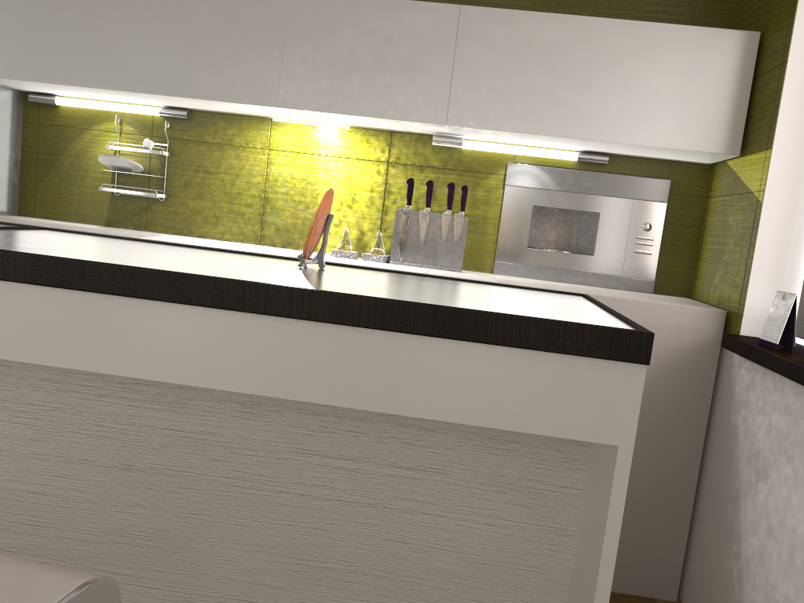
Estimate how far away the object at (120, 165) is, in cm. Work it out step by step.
Endpoints: (98, 158), (143, 170)
Real span ≈ 19.8 cm
Apparent span = √((143 − 98)² + (170 − 158)²) = 47 px
Focal length ≈ 700 px
Distance from the camera = focal length × real span ÷ apparent span = 700 × 19.8 ÷ 47 = 294.9 cm
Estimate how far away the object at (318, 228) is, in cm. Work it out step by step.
Endpoints: (331, 188), (305, 259)
Real span ≈ 18.1 cm
Apparent span = √((331 − 305)² + (259 − 188)²) = 76 px
Distance from the camera = focal length × real span ÷ apparent span = 700 × 18.1 ÷ 76 = 166.7 cm
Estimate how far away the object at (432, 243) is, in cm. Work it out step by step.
Endpoints: (392, 235), (465, 244)
Real span ≈ 30.0 cm
Apparent span = √((465 − 392)² + (244 − 235)²) = 74 px
Distance from the camera = focal length × real span ÷ apparent span = 700 × 30.0 ÷ 74 = 283.8 cm
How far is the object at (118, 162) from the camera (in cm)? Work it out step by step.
Endpoints: (98, 158), (143, 169)
Real span ≈ 19.9 cm
Apparent span = √((143 − 98)² + (169 − 158)²) = 46 px
Distance from the camera = focal length × real span ÷ apparent span = 700 × 19.9 ÷ 46 = 302.8 cm
